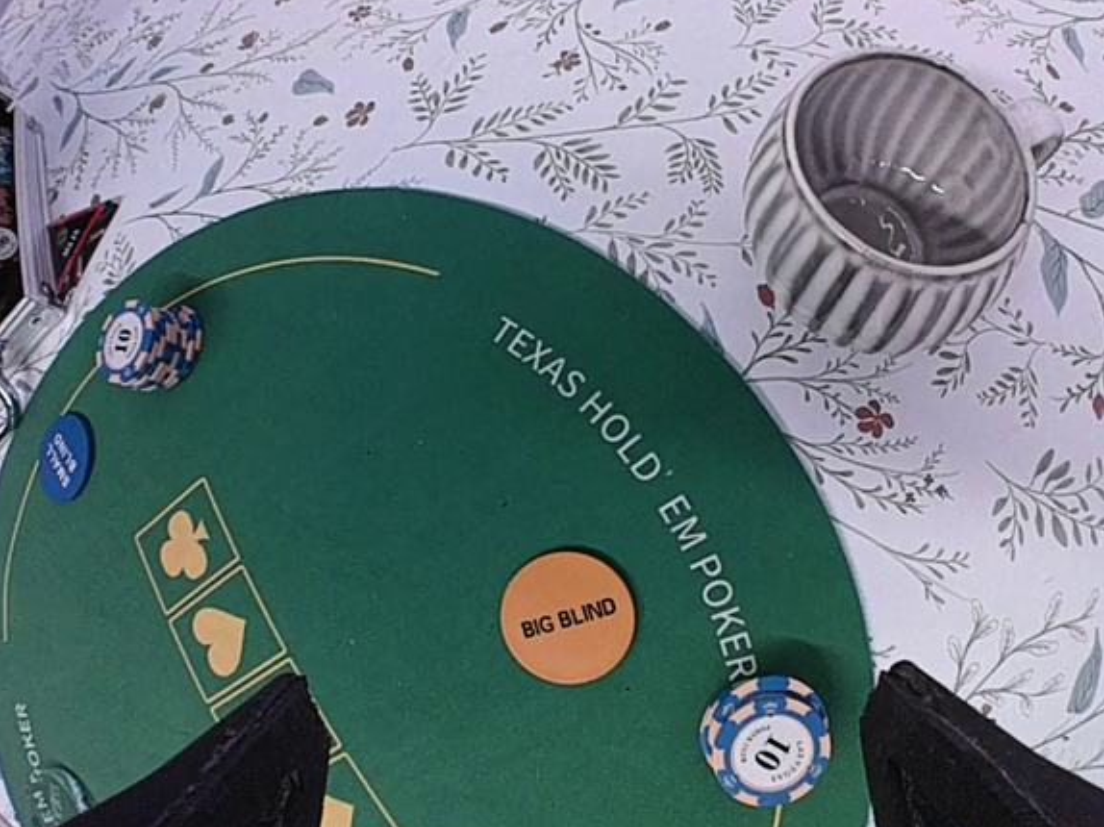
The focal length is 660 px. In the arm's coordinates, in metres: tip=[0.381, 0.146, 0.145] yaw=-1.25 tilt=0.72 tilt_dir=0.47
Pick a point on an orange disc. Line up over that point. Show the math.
Orange disc: pixel (568, 604)
Going straight down, the gripper lands at: (645, 625)
Gap right in the image ≈ -0.027 m
Gap up in the image ≈ 0.009 m
Image right, in the arm's axes = (cos(yaw), sin(yaw)) = (cos(-1.25), sin(-1.25)) = (0.315, -0.949)
Image up, in the arm's axes = (-sin(yaw), cos(yaw)) = (0.949, 0.315)
Move = gap right × image right + gap up × image up = -0.027 × (0.315, -0.949) + 0.009 × (0.949, 0.315) = (0.000, 0.028) m
Target = tip + move = (0.381, 0.146) + (0.000, 0.028) = (0.381, 0.174) m
Distance to move = √(0.000² + 0.028²) = 0.028 m
Lined up before the move (within 0.02 m)? 0.028 ≥ 0.02, so no
